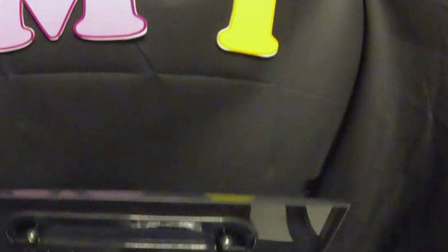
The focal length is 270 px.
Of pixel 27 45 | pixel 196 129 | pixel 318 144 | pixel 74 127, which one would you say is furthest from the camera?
pixel 318 144

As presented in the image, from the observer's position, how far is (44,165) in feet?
1.787

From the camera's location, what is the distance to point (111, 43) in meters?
0.504

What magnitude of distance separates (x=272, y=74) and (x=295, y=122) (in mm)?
166

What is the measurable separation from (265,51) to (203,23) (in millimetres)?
165

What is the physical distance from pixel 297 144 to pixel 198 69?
367mm

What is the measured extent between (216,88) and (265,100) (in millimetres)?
133

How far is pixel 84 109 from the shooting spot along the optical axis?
53.6 cm

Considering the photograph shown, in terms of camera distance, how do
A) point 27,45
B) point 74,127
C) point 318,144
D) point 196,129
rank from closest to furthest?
point 27,45
point 74,127
point 196,129
point 318,144

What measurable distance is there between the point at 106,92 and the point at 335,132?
0.648m

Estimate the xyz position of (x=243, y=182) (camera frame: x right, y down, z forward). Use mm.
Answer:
(59, 181, 750)

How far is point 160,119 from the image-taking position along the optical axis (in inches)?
23.80

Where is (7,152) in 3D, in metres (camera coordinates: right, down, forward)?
(-0.519, 0.050, 0.494)

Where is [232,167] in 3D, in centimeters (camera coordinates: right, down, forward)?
(2.5, 12.7, 71.8)

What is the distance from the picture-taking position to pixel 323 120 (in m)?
0.745

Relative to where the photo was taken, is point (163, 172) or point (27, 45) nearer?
point (27, 45)

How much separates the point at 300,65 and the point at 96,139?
1.802 ft

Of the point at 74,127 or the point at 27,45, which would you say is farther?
the point at 74,127

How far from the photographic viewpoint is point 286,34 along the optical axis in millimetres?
617

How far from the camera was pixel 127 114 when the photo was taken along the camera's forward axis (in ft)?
1.890

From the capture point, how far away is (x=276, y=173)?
2.530 feet

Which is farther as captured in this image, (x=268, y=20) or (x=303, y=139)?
(x=303, y=139)

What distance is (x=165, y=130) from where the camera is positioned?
24.36 inches
